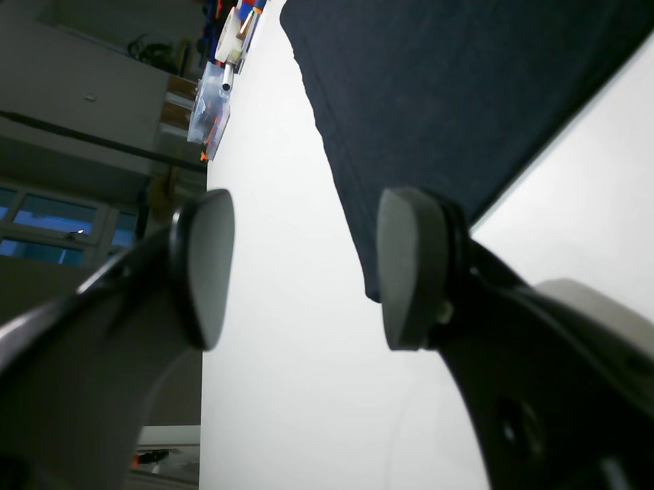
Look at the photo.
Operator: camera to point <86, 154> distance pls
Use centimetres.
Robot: 266.3
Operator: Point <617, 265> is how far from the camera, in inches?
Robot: 4.2
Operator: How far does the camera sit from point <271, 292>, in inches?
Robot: 14.4
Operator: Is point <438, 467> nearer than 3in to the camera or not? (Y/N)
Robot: N
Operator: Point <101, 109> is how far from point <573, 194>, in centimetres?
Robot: 345.9
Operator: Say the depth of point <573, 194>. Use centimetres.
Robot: 12.2
